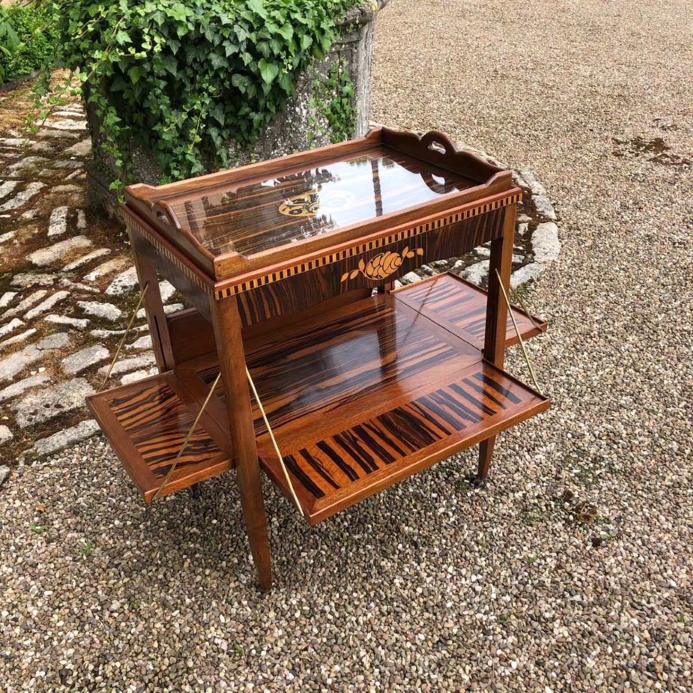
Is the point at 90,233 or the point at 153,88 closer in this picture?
the point at 153,88

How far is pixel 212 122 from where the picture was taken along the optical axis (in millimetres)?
4055

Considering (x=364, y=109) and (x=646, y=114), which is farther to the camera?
(x=646, y=114)

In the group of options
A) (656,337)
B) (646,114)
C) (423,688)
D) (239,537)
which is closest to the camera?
(423,688)

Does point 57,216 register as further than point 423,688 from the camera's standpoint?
Yes

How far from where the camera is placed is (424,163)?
263cm

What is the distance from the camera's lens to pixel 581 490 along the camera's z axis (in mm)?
2852

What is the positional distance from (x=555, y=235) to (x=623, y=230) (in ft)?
1.64

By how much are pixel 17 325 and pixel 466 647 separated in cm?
277

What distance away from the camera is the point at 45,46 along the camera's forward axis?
23.8 feet

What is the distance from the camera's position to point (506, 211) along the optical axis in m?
2.37

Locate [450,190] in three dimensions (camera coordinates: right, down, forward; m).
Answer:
(0.34, -0.51, 2.39)

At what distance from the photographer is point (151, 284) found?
2.50 metres

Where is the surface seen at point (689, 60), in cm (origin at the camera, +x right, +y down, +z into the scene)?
(376, -314, 805)

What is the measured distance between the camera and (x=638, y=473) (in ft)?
9.61

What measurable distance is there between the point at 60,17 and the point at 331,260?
2.92m

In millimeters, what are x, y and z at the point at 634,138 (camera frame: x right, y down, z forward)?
(2434, -1752, 6199)

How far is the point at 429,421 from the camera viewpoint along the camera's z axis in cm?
239

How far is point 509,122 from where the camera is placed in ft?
21.3

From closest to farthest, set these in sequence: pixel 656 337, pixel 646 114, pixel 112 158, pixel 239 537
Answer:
1. pixel 239 537
2. pixel 656 337
3. pixel 112 158
4. pixel 646 114

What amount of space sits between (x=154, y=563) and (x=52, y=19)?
3177 millimetres

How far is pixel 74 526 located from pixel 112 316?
1.43 metres

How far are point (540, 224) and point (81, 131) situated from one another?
3.72 meters
